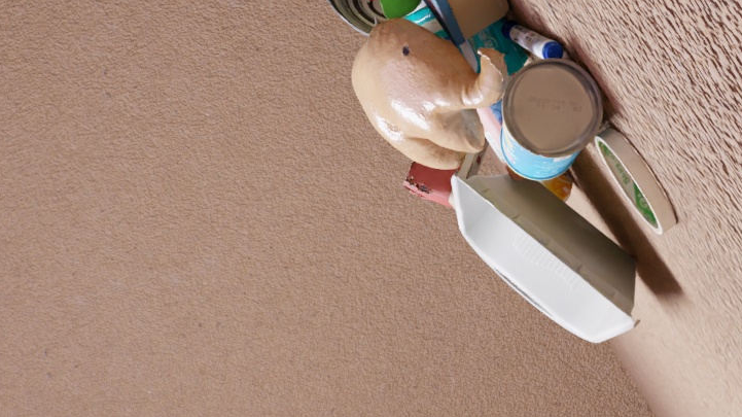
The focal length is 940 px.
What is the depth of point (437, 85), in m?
0.76
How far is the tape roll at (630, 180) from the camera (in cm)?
69.1
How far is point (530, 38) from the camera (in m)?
0.73
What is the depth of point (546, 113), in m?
0.71
